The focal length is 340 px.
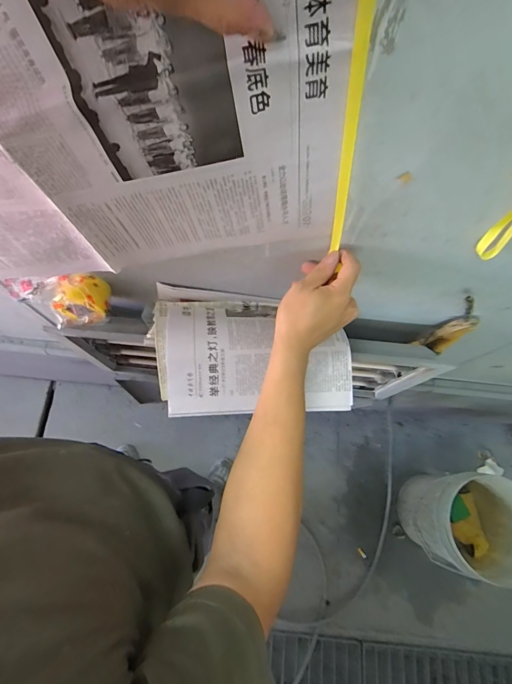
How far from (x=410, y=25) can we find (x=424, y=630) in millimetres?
1581

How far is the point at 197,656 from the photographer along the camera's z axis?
21.5 centimetres

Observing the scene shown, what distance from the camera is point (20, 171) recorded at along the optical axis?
0.286m

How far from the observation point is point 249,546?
1.061 feet

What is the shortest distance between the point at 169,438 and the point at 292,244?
1144mm

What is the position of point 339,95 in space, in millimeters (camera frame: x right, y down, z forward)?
(60, -181, 259)

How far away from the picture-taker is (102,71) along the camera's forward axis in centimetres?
23.5

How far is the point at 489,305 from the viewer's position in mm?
545

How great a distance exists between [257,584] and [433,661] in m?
1.700

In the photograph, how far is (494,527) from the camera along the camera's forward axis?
1.114 metres

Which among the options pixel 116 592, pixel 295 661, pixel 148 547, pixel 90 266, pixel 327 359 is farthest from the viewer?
pixel 295 661

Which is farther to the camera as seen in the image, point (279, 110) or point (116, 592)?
point (279, 110)

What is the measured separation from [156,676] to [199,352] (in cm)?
35.5

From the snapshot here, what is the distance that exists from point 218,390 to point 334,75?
38.3 cm

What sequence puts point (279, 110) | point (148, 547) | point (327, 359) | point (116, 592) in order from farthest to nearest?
point (327, 359) > point (148, 547) > point (279, 110) > point (116, 592)

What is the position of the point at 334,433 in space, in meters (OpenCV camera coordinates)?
(0.313, 0.380, 1.423)

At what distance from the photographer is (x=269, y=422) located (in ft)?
1.253

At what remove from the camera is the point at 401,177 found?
329mm

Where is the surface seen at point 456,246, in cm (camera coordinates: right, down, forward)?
(23.0, -11.0, 41.6)

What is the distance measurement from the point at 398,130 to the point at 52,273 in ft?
1.369

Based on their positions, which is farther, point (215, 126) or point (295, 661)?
point (295, 661)

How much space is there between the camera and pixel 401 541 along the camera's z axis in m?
1.289
